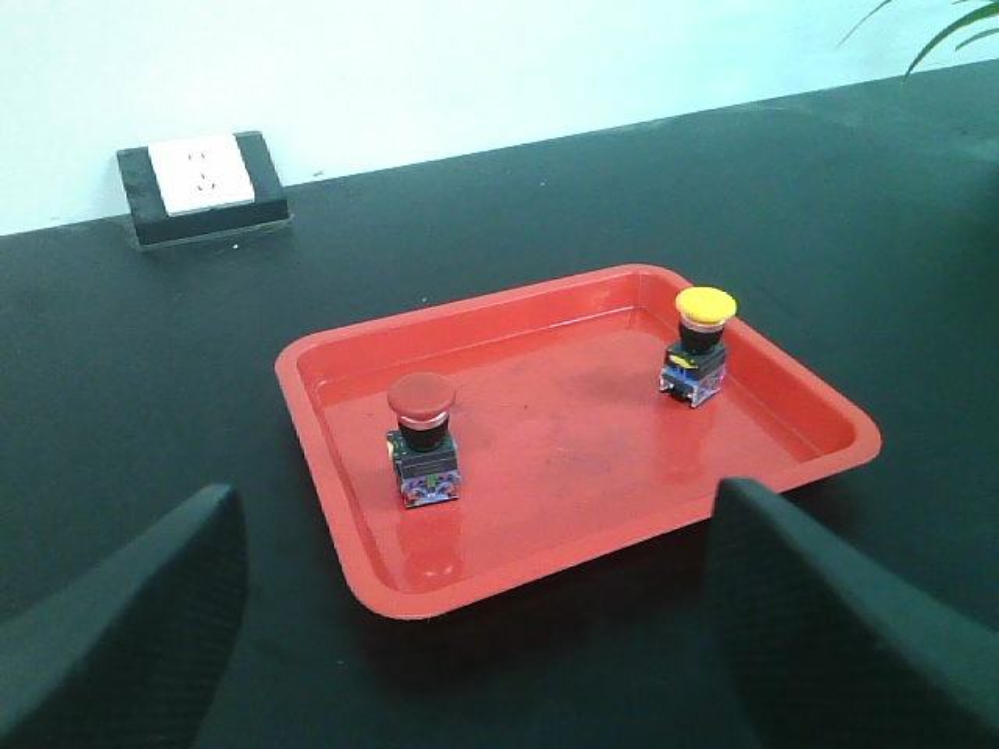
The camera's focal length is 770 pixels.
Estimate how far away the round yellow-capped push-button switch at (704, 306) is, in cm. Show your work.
True span ≈ 3.8 cm
Endpoints: (676, 306), (735, 306)
Apparent span = 735 - 676 = 59 px
Depth = focal length * true span / apparent span = 770 * 3.8 / 59 = 49.6 cm
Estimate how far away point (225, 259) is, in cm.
73.7
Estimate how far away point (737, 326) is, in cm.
56.9
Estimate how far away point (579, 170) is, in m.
0.918
